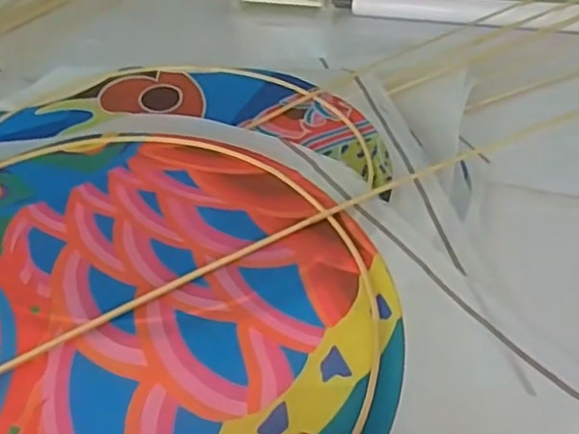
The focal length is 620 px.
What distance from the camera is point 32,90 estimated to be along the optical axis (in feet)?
2.949

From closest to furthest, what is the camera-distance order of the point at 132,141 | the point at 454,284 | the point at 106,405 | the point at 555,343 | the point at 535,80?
the point at 106,405 → the point at 555,343 → the point at 454,284 → the point at 132,141 → the point at 535,80

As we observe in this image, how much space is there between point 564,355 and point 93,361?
1.248 feet

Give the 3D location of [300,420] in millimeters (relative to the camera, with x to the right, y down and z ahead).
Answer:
(8, 152, 464)

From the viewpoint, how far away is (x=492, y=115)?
2.934ft

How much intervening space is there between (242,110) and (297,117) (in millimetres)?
76

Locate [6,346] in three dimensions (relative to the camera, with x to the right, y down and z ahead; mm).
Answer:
(-236, 108, 505)

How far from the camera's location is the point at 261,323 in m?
0.530

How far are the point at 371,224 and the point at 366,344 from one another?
0.150 meters

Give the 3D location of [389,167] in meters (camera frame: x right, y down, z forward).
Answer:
(0.114, -0.057, 0.714)

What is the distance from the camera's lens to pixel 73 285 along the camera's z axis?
555 mm

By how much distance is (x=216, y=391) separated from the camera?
48.1 cm

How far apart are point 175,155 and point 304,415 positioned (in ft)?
1.181

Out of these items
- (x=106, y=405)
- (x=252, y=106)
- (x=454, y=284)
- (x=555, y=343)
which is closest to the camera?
(x=106, y=405)

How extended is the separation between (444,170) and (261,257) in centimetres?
25.8

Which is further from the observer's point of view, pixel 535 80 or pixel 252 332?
pixel 535 80

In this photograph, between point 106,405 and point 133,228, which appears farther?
point 133,228

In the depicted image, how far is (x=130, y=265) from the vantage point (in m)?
0.571

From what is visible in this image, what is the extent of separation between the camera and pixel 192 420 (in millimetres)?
460

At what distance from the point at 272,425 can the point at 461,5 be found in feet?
3.208

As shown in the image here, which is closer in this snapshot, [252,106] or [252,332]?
[252,332]

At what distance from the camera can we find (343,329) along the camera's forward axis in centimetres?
52.8

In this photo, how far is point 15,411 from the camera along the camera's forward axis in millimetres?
465
